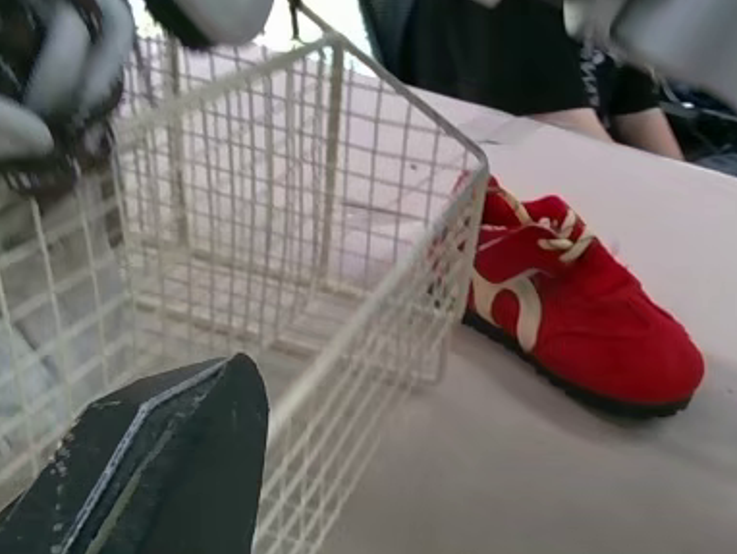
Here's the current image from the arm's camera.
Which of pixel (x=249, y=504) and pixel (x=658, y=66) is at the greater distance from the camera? pixel (x=658, y=66)
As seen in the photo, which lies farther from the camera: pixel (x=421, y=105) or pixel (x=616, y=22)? pixel (x=421, y=105)
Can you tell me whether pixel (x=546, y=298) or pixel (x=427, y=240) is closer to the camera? pixel (x=427, y=240)
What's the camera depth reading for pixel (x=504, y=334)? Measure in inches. 14.7 inches
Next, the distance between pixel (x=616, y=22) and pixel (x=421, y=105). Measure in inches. 3.3 inches
